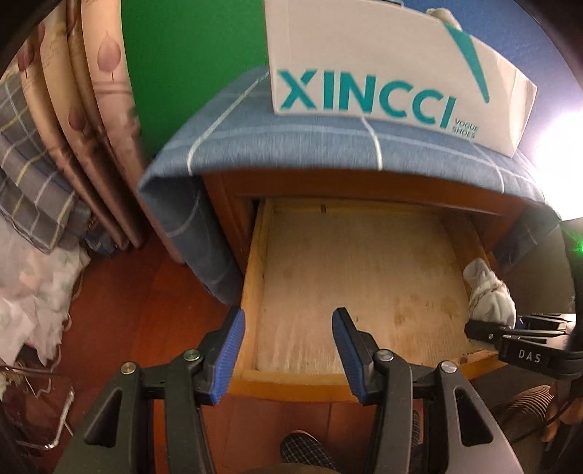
**Q: distance between the point at (234, 351) and the point at (342, 321), in metres? Digits only.**
0.052

**Which one's nearer, the point at (366, 322) or the point at (234, 351)?**
point at (234, 351)

**Give me the direct distance from the point at (366, 322) to the point at (231, 354). (Unit: metres) Digits only.**
0.243

**Compute the norm of the vector from the point at (463, 133) to the point at (112, 290). (Unit: metres) Digits only.**
0.962

**Is the distance from the camera to the point at (112, 290) smaller than the distance from the camera to the point at (342, 321)?**
no

**Which is further off, the point at (463, 133) or the point at (231, 354)?**
point at (463, 133)

